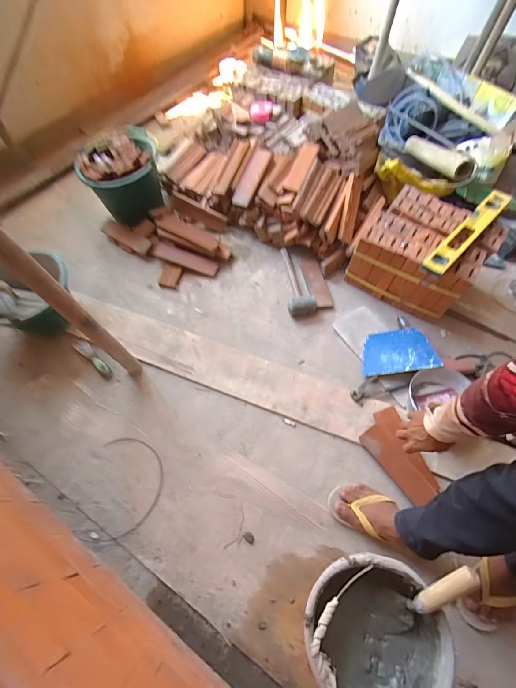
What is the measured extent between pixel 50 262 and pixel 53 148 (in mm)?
899

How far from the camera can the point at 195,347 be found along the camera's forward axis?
1.020 m

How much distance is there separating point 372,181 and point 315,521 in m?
1.164

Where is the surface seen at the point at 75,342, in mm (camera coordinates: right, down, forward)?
(-595, -4, 1018)

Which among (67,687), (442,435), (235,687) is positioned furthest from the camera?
(235,687)

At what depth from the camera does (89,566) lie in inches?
27.39

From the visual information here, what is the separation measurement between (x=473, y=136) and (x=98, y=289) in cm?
160.5

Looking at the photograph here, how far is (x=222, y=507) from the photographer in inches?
32.74

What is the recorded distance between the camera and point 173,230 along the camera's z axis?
1150mm

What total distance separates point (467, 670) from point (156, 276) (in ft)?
4.385

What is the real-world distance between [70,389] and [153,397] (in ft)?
0.860

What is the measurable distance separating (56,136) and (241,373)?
57.05 inches

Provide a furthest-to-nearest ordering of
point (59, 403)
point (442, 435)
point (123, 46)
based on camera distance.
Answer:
point (123, 46) → point (59, 403) → point (442, 435)

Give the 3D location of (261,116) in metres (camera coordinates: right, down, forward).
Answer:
(0.013, -0.892, 1.227)

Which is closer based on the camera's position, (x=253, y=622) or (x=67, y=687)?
(x=67, y=687)

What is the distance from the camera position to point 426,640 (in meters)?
0.604

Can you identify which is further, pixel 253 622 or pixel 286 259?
pixel 286 259

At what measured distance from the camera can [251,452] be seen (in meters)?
0.868

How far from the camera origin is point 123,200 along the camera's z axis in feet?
3.982

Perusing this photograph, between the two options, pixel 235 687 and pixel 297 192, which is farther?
pixel 297 192

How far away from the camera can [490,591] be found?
691mm

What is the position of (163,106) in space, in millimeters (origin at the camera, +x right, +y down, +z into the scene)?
(-520, -1309, 1727)

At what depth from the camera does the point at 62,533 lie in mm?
740
